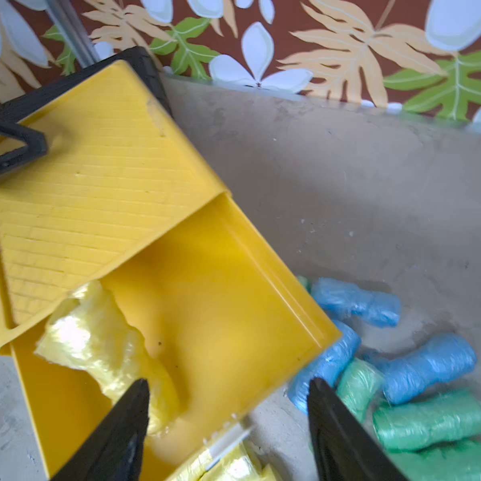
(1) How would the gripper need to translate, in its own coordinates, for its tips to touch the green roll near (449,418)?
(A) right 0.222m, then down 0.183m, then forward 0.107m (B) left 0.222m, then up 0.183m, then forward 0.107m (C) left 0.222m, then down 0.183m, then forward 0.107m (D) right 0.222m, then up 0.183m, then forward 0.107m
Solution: (A)
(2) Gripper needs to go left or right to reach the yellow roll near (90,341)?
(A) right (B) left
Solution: (B)
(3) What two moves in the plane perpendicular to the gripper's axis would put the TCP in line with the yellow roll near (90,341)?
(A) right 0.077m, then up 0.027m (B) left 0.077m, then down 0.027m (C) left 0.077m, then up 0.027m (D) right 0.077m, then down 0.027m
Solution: (B)
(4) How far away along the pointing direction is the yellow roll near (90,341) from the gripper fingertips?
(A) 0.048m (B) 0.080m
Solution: (A)
